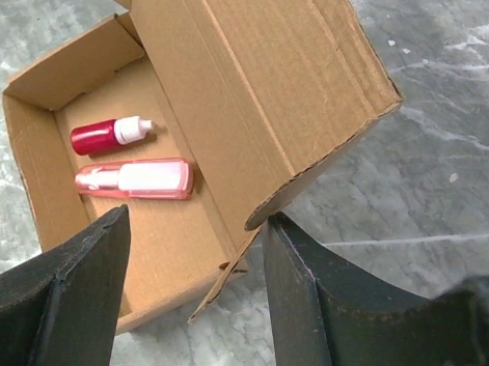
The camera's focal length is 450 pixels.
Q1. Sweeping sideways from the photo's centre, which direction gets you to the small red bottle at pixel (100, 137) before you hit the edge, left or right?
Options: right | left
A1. left

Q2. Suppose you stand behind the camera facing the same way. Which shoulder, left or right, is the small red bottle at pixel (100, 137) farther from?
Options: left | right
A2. right

